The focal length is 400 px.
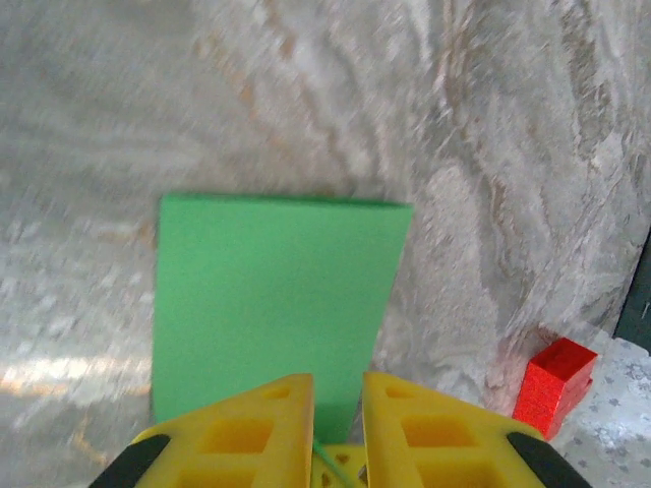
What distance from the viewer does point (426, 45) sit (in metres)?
0.150

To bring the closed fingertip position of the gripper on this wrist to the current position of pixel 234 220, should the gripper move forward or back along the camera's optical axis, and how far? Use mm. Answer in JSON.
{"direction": "forward", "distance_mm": 29}

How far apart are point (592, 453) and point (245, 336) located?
29.28 inches

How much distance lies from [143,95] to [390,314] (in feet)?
0.465

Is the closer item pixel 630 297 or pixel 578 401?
pixel 578 401

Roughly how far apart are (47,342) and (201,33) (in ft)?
0.299

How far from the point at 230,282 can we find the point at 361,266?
0.055 metres

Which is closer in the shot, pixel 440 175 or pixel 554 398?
pixel 440 175

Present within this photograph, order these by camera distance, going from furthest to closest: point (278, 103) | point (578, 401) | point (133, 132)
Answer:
point (578, 401) → point (278, 103) → point (133, 132)

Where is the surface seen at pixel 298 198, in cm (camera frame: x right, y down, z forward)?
(-1.1, -1.6, 13.9)

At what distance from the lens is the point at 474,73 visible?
172 millimetres

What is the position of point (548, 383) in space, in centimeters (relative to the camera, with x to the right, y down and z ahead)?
(18.4, 11.7, 33.3)

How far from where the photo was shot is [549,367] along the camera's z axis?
0.337m

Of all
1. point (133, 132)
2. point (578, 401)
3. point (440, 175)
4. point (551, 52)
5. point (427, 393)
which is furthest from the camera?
point (578, 401)

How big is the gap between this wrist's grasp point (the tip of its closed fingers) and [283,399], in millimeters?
20

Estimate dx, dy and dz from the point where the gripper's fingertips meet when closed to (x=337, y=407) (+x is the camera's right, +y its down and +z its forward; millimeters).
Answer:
(2, 43, 98)

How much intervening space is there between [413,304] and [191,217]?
12.8cm

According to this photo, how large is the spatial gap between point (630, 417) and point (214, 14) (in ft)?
2.553

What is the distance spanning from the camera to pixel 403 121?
0.156 metres

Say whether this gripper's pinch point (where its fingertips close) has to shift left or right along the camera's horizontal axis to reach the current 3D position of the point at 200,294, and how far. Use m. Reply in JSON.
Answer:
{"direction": "left", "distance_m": 0.042}

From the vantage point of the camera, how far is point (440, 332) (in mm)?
232

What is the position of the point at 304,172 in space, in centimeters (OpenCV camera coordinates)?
(-0.9, -2.5, 13.6)

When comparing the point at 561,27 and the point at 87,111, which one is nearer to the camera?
the point at 87,111

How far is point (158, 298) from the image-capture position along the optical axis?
0.119 meters

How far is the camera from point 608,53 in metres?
0.240

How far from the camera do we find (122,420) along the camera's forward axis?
0.127 m

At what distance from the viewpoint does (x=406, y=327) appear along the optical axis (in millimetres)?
208
